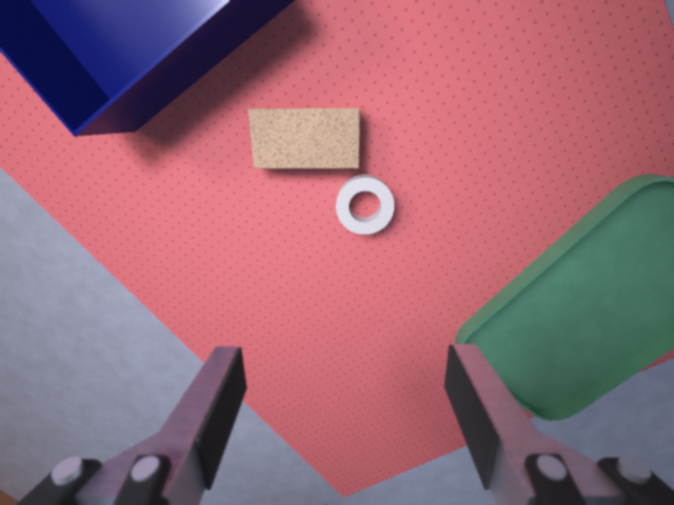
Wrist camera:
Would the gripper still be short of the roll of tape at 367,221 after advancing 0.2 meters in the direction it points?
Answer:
yes
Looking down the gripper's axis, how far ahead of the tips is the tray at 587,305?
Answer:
0.249 meters
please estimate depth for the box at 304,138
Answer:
0.302 meters
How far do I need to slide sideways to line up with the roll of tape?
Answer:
right: 0.025 meters
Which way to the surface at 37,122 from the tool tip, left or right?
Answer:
left
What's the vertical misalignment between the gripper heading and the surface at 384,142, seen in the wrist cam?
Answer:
up: 0.056 meters
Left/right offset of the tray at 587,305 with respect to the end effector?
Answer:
right: 0.273 meters
